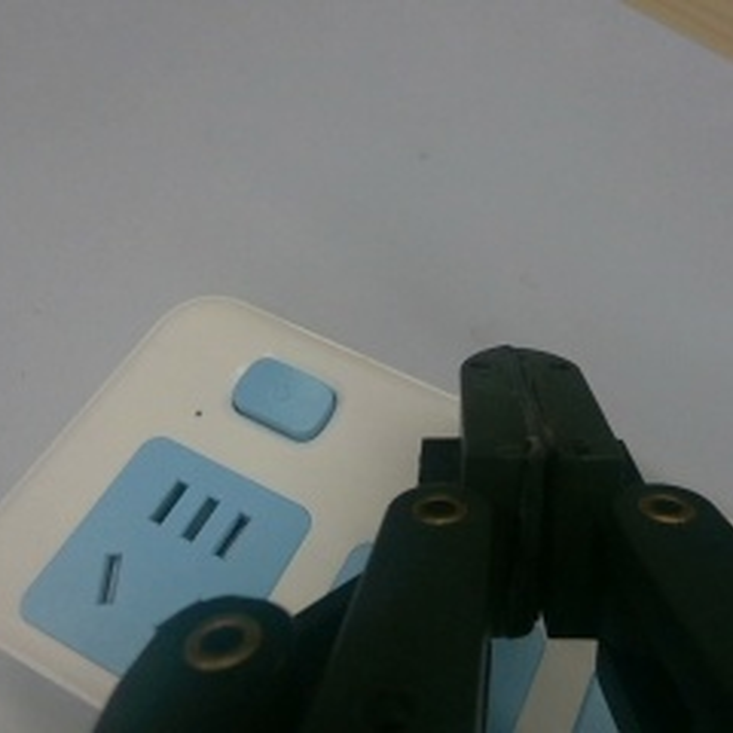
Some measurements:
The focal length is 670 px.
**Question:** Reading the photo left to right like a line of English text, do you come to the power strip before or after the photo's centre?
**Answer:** Before.

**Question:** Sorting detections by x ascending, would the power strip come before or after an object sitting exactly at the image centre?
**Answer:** Before.

